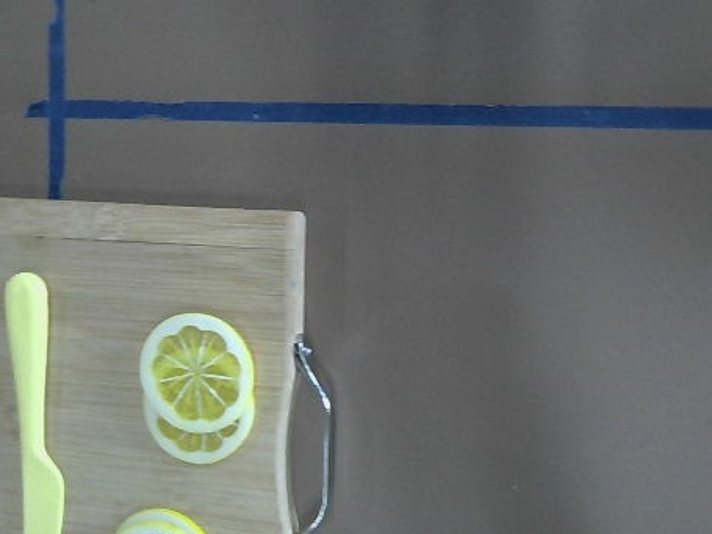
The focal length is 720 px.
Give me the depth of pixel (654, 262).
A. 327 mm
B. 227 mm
A
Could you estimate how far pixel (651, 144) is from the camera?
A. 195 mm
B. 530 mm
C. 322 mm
C
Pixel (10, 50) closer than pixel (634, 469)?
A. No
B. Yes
A
